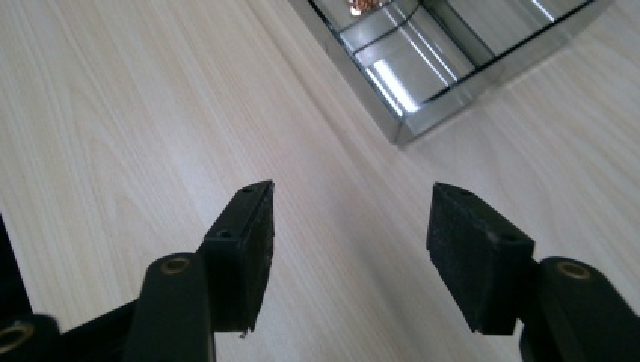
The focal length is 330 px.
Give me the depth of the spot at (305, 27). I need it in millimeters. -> roughly 198 millimeters
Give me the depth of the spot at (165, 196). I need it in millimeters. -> roughly 186 millimeters
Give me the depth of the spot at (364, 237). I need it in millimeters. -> roughly 167 millimeters
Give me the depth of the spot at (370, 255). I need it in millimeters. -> roughly 165 millimeters
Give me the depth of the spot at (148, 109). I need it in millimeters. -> roughly 200 millimeters
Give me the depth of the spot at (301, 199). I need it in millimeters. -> roughly 175 millimeters
